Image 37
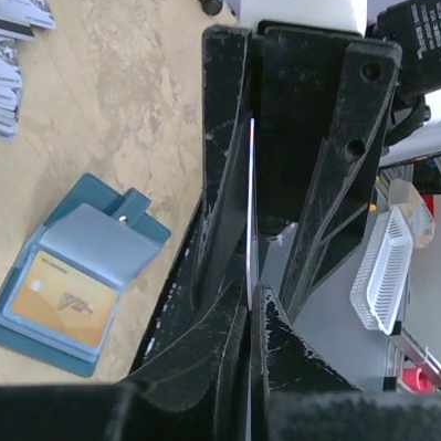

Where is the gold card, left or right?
left
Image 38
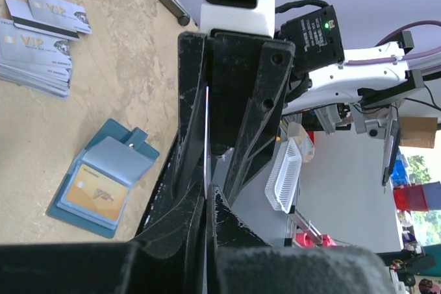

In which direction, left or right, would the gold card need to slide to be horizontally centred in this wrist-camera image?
right
